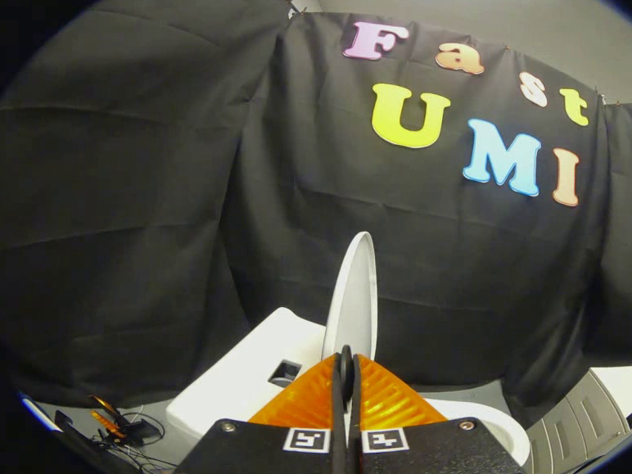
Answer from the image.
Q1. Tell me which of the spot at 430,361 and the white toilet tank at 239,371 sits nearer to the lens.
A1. The white toilet tank at 239,371.

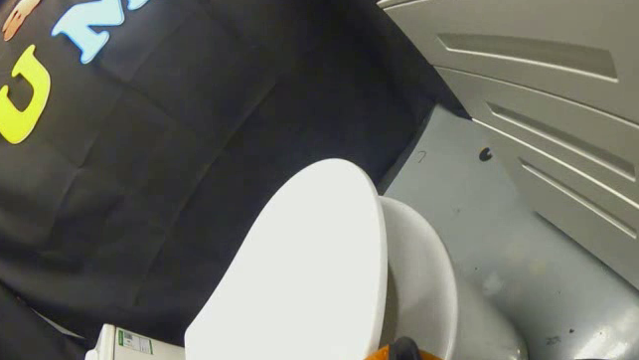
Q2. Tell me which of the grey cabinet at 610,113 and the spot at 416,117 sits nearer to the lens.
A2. The grey cabinet at 610,113.

